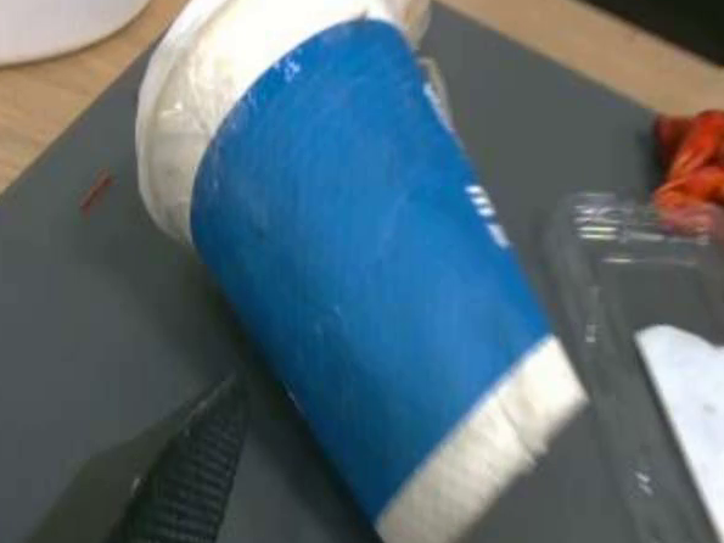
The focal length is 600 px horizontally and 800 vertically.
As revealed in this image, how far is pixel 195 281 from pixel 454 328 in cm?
10.1

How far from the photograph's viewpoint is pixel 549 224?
0.270 meters

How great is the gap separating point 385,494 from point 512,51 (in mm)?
296

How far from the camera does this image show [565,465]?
0.617 ft

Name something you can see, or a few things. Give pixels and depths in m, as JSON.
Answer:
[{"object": "cup", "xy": [369, 263], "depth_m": 0.133}]

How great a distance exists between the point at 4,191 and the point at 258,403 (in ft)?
0.325

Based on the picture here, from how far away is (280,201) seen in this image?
138 mm

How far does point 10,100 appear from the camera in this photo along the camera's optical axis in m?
0.233

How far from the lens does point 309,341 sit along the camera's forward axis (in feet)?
0.446

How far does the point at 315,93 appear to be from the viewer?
14.0cm

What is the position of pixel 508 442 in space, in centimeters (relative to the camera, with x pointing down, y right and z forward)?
(2.8, 3.2, 12.7)

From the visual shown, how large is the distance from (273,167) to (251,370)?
6.2 cm

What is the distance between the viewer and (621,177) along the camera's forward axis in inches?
12.48

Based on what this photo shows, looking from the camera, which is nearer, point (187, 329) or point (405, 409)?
point (405, 409)

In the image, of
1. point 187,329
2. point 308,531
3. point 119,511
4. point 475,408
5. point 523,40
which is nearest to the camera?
point 119,511

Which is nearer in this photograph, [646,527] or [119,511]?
[119,511]

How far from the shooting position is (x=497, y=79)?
34.5cm

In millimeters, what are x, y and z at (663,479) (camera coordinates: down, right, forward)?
(54, 104, 191)
